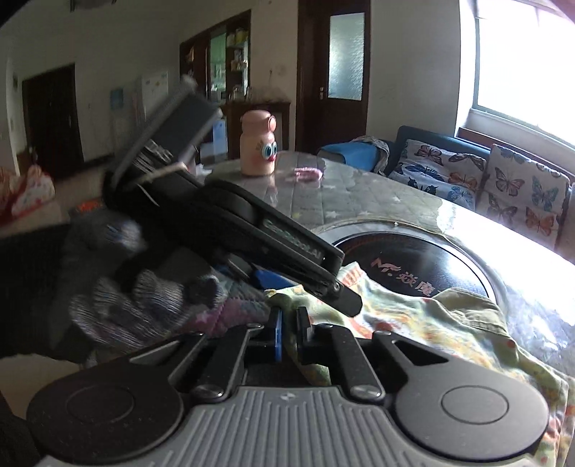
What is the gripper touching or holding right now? It is gripping a piece of pale, patterned cloth.
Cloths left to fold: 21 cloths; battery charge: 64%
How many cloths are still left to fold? 21 cloths
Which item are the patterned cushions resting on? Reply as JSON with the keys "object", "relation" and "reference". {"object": "patterned cushions", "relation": "on", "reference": "blue seat"}
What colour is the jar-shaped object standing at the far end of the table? Pink
Depth of the spot at (454, 348) from the viewer? In cm, please. Tell me briefly. Depth: 19.5 cm.
dist the garment seen at (413, 316) to the spot seen at (136, 298)? In cm, please. Tell me briefly. Around 23.4 cm, point to point.
What's nearer the camera in this picture, the spot seen at (136, 298) or the garment seen at (413, 316)? Tell me briefly. The spot seen at (136, 298).
